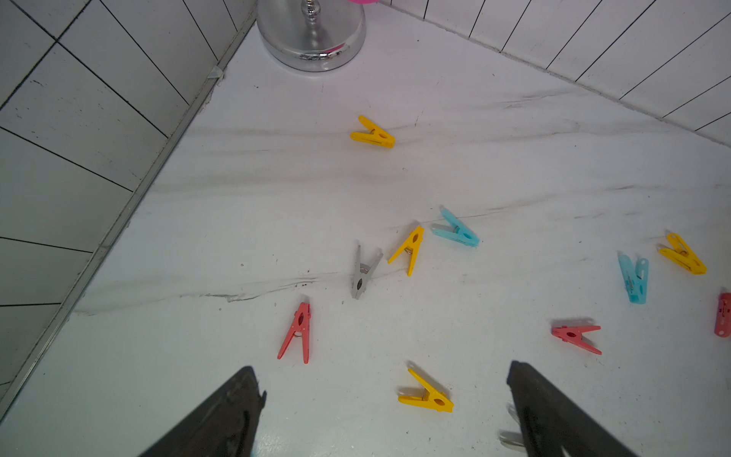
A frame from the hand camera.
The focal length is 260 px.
In top-left-origin pixel coordinates, is the y of the yellow clip near x=379, y=138 minus the y of the red clothespin near x=300, y=324 negative or positive? Answer: negative
If a gripper meant to grasp the rightmost of the red clothespin near x=300, y=324 or the yellow clothespin near x=435, y=400 in the image slipped onto the other one, which did it end up grasping? Answer: the red clothespin
If I put my fingers on the right side of the red clothespin near x=300, y=324, from the camera's view, are they between the red clothespin near x=300, y=324 and the yellow clothespin near x=435, y=400? Answer: yes
